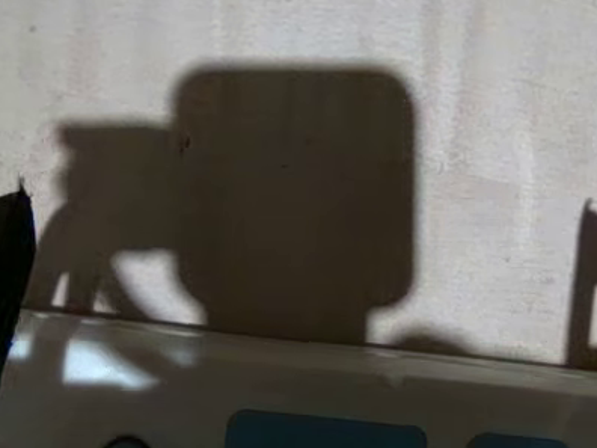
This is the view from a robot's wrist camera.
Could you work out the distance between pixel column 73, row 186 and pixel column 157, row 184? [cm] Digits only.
1.6
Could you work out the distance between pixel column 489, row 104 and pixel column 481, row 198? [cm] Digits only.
1.8
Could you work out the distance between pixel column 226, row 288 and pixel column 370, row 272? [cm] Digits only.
2.8
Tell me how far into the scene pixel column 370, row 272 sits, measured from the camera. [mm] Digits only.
192
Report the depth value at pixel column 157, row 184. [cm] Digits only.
19.0
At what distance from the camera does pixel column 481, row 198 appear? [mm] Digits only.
191
